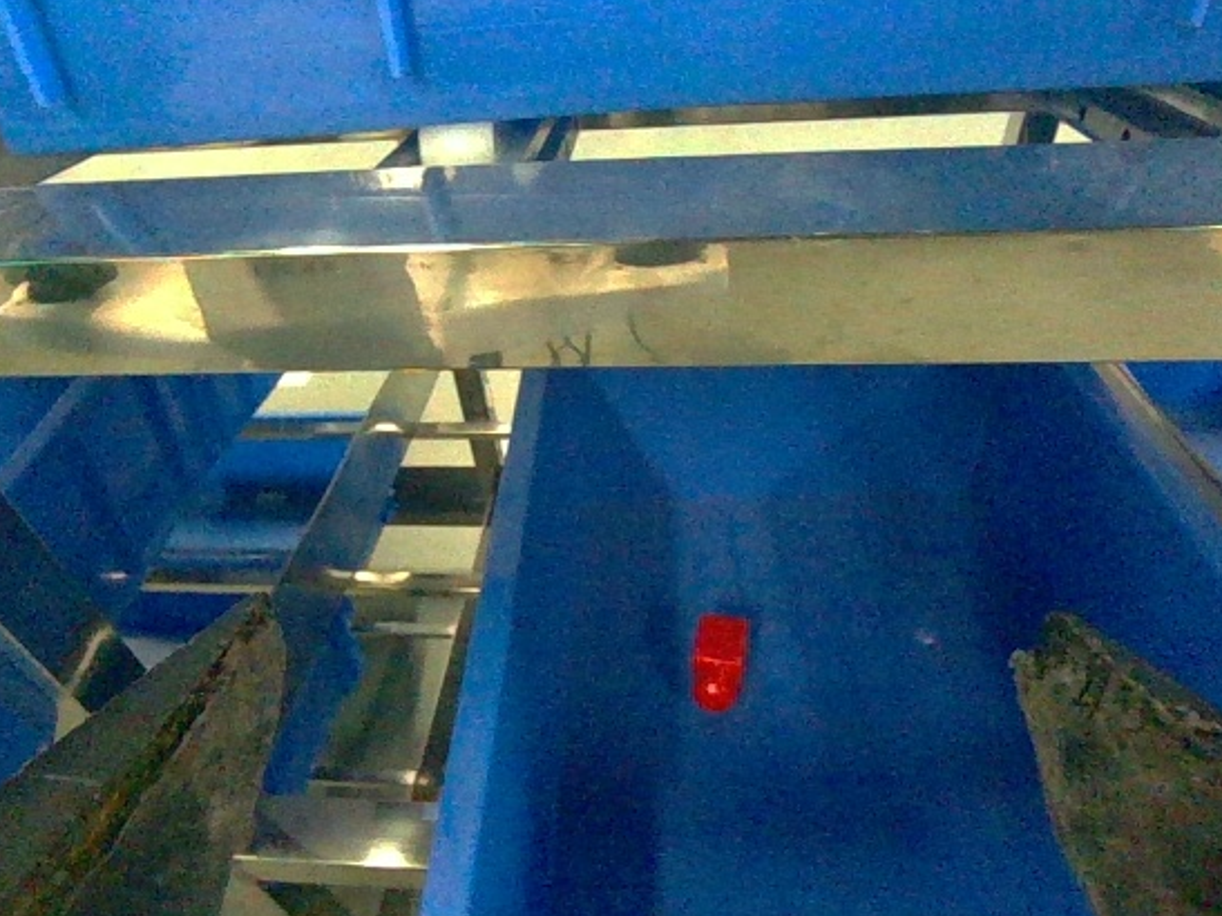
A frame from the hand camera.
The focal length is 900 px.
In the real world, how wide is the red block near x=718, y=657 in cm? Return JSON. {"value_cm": 3.6}
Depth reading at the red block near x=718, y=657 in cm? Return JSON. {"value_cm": 56.3}
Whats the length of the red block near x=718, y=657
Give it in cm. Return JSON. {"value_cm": 6.2}
